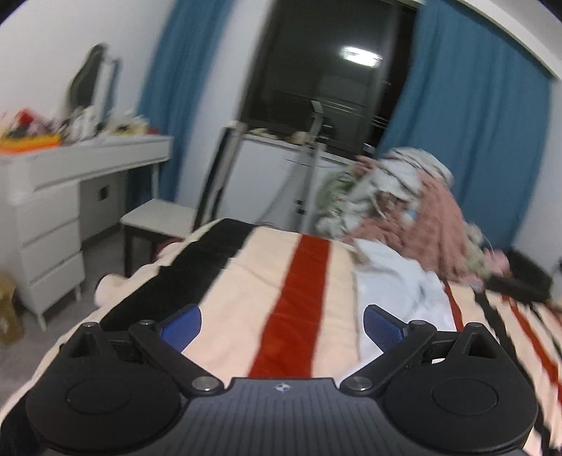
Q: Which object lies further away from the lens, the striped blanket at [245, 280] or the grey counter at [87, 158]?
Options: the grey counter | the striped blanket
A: the grey counter
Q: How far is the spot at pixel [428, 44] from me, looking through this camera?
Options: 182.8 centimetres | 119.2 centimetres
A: 119.2 centimetres
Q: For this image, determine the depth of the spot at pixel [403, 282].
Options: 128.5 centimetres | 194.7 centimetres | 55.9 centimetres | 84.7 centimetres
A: 55.9 centimetres
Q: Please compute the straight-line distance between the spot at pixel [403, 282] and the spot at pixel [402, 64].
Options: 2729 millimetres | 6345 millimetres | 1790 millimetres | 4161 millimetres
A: 1790 millimetres
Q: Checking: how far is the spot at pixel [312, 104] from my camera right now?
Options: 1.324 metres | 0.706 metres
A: 1.324 metres
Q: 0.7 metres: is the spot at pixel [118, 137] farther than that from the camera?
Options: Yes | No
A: Yes
